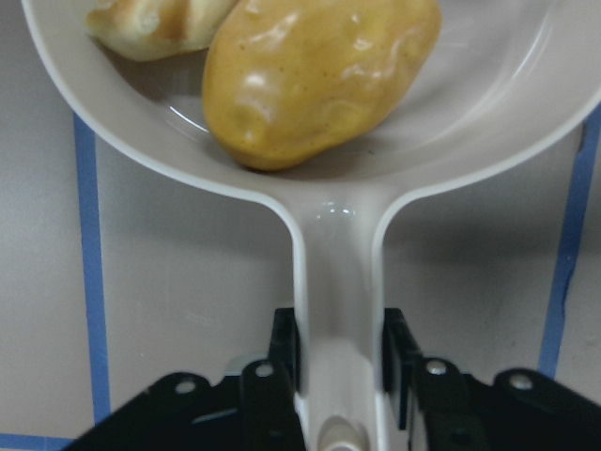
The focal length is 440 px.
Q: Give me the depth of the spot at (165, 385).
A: 103 millimeters
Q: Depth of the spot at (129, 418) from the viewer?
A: 91 millimeters
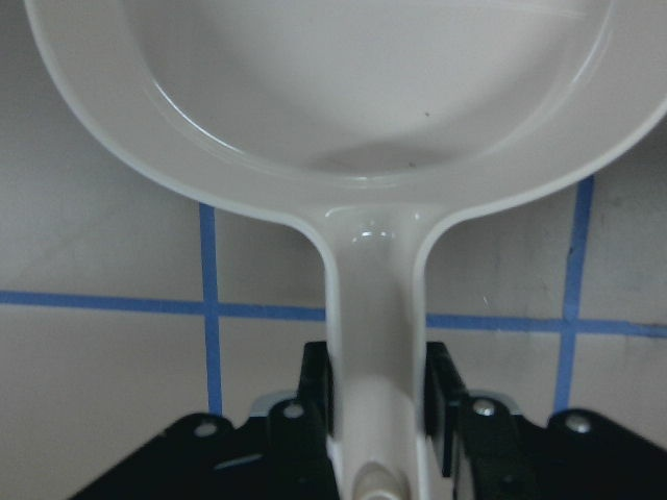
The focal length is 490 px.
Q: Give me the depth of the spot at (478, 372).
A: 333 millimeters
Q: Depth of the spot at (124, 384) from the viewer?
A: 349 millimeters
